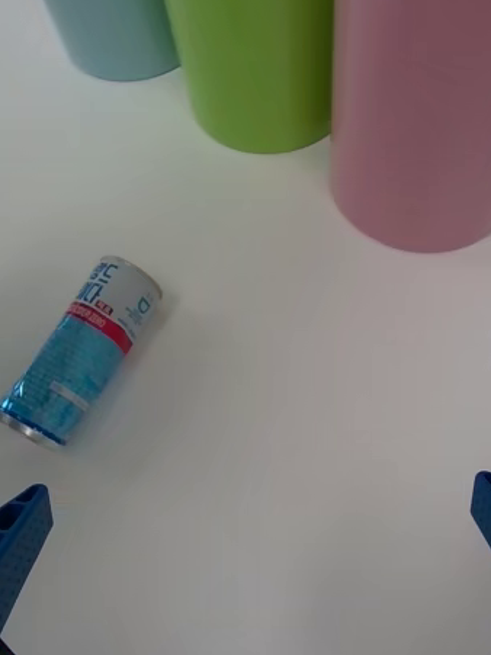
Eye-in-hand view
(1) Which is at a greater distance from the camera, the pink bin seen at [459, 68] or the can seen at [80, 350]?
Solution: the can
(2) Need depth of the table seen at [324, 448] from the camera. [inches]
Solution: 14.8 in
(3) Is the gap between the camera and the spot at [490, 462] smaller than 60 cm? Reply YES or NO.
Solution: YES
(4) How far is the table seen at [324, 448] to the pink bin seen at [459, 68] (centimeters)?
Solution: 23.6 cm
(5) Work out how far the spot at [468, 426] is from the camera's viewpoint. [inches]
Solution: 14.7 in
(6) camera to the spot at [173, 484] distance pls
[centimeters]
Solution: 37.4 cm
